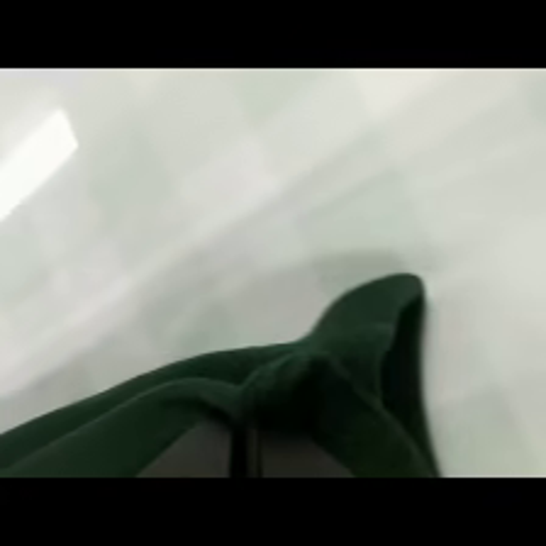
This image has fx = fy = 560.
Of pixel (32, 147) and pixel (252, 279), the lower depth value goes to pixel (252, 279).
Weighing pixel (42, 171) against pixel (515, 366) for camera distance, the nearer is pixel (515, 366).
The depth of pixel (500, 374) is one hundred seventy-nine millimetres.
